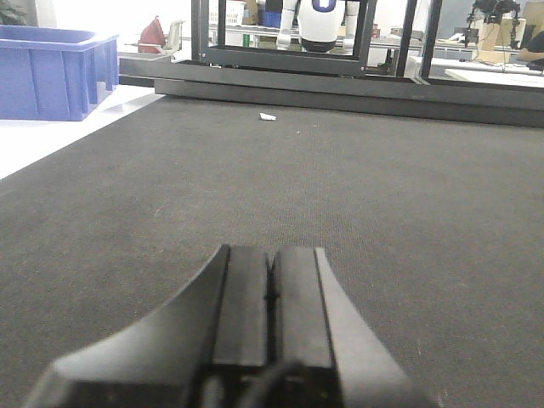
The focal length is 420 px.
Range to the blue bin located at <53, 70>? Round it. About 0.81 metres.
Taking 0.4 metres as the threshold, is the spot at pixel <435, 128> beyond it from the camera? (Y/N) Y.
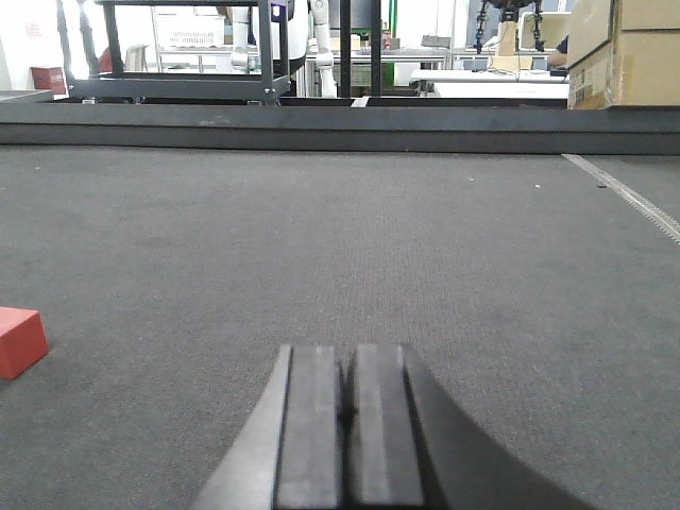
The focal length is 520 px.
Range to the spot at pixel <376, 227>? Round it. About 0.62 metres.
Taking 0.13 metres as the threshold, is the spot at pixel <18, 456> beyond it from the camera? (Y/N) Y.
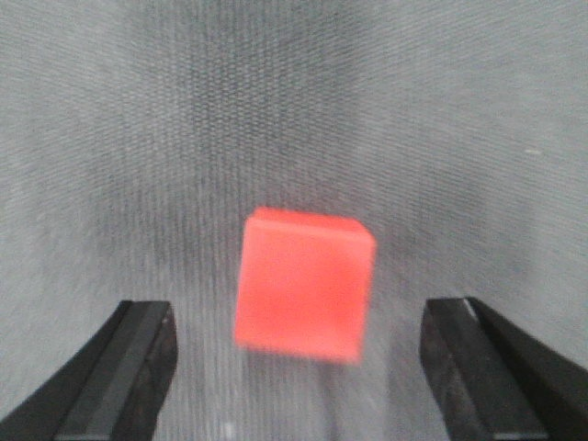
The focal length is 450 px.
Range to the magnetic block located at <304, 285>? Round it. About 0.12 metres.
Taking 0.2 metres as the threshold, is the spot at pixel <534, 302> beyond it from the camera? (Y/N) N.
